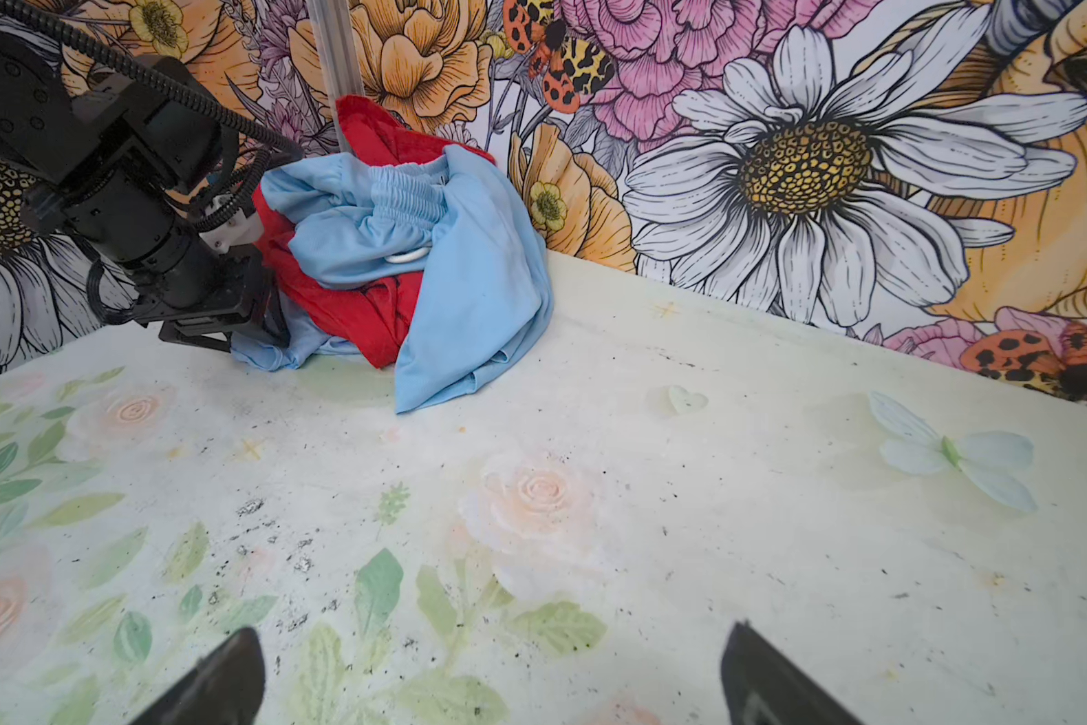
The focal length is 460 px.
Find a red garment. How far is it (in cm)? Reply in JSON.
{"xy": [369, 316], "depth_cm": 42.8}
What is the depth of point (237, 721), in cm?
8.3
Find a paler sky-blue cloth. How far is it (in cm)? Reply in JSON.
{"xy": [364, 213], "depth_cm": 44.0}
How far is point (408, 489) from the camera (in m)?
0.348
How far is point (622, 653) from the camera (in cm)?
25.9
